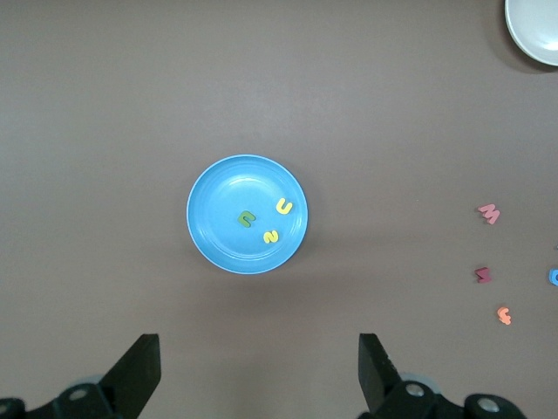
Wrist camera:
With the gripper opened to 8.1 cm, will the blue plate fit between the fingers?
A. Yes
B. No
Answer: B
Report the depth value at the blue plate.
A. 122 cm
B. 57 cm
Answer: B
